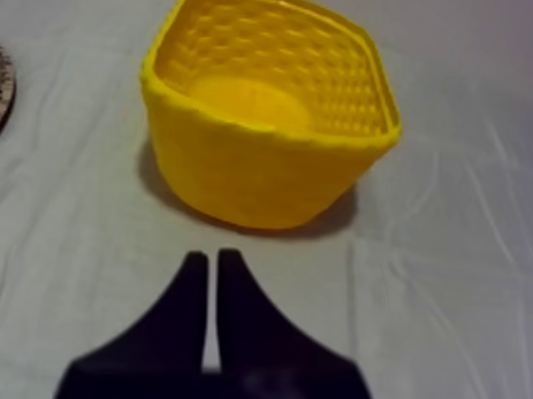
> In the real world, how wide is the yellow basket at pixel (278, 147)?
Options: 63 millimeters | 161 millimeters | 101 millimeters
161 millimeters
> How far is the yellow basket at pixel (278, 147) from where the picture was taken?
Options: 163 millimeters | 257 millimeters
257 millimeters
